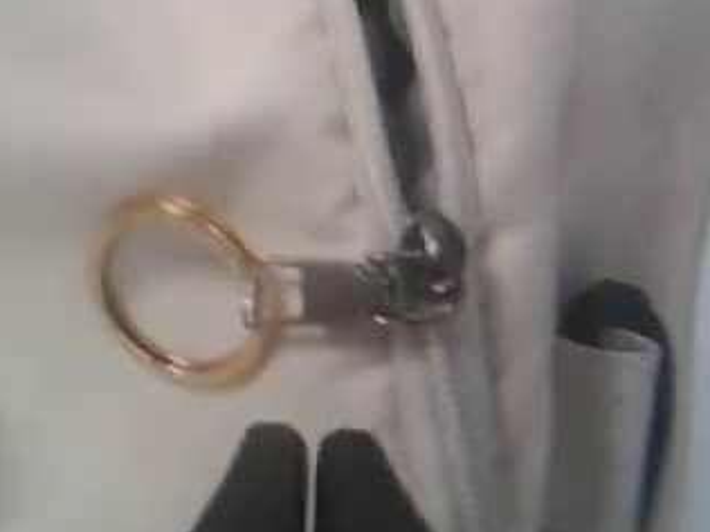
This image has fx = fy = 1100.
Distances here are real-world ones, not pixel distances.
Report the point-to-point distance between the spot at x=25, y=140 and the spot at x=526, y=79. A rough figure will do. -> Approx. 8 centimeters
How far from the camera would you say the spot at x=623, y=156 is? A rough figure will do. -> Approx. 18 centimeters
Between the spot at x=495, y=189 and the spot at x=50, y=68, how far is it? A rough figure will do. -> Approx. 8 centimeters
Camera-to-spot at x=495, y=189 range? A rough figure will do. -> Approx. 16 centimeters
Please report the distance between the lens and the spot at x=25, y=140. A rough figure will do. -> Approx. 18 centimeters
From where this photo was taken, how far away is the spot at x=117, y=225? A rough figure will do. -> Approx. 19 centimeters
